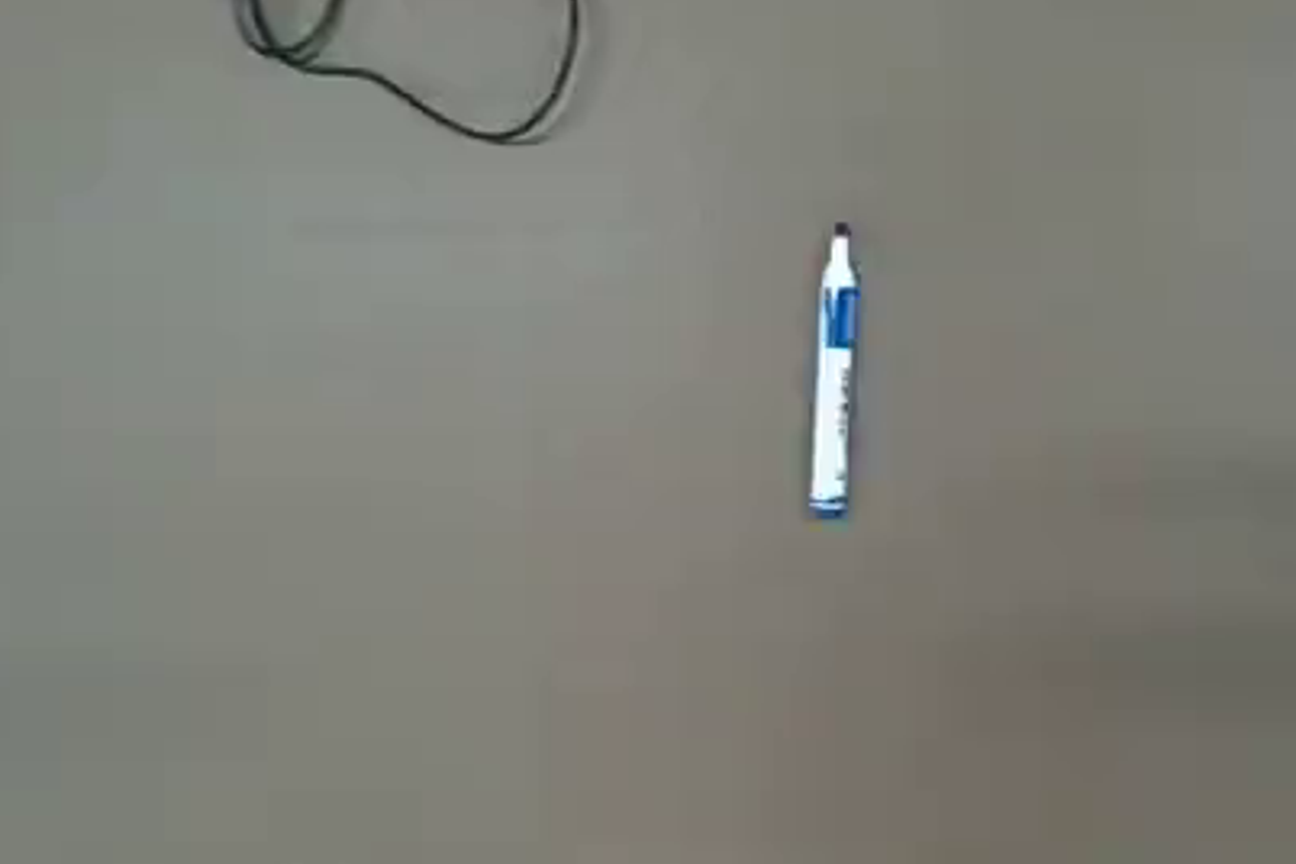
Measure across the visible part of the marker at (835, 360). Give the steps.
Physical size ≈ 13.7 cm
Edges: (827, 517), (843, 225)
Size in pixels = √((843 - 827)² + (517 - 225)²) = 292 px
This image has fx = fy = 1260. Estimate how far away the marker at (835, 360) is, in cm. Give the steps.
Distance = focal length · physical size / size in pixels = 1260 · 13.7 / 292 = 59.1 cm
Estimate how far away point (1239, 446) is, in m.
0.587
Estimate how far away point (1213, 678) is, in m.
0.601
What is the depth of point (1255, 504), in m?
0.590
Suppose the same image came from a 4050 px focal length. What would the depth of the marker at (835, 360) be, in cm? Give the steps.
Distance = focal length · physical size / size in pixels = 4050 · 13.7 / 292 = 190.0 cm
